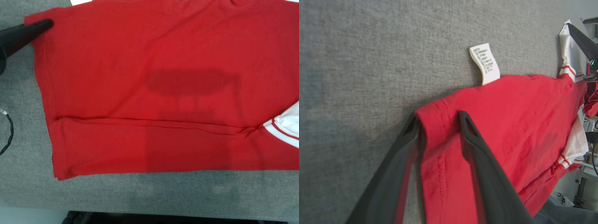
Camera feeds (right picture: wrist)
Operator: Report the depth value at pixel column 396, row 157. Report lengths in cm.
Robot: 6.6
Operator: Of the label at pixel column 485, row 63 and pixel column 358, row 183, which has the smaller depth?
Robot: pixel column 358, row 183
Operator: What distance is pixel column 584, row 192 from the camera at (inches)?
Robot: 72.8
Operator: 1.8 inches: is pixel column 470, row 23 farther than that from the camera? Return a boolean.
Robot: true
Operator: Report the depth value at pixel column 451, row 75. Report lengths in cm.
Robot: 10.6
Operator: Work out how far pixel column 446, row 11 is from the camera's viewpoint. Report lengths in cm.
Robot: 9.5
